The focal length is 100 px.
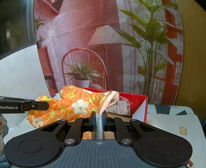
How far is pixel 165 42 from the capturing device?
40.1 cm

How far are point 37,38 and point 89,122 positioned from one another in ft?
3.589

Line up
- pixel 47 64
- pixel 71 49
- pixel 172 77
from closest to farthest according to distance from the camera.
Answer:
pixel 172 77, pixel 71 49, pixel 47 64

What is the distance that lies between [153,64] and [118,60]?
227 millimetres

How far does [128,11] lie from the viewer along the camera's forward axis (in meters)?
0.397

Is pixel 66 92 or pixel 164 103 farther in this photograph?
pixel 164 103

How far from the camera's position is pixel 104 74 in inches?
26.50

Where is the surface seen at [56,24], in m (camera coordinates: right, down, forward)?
(-0.359, -0.546, 0.613)

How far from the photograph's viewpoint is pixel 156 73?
513mm

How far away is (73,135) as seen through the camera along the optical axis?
64 mm

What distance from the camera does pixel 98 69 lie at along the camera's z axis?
675 millimetres

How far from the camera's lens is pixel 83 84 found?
79.5cm

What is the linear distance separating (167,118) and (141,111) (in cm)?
20.0

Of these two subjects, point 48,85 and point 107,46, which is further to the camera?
point 48,85

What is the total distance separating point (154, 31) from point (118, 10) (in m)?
0.241

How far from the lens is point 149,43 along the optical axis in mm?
451

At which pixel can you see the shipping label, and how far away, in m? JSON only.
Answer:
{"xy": [121, 107], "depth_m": 0.427}

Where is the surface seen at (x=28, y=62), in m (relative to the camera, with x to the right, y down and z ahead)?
(-0.911, -0.361, 0.956)
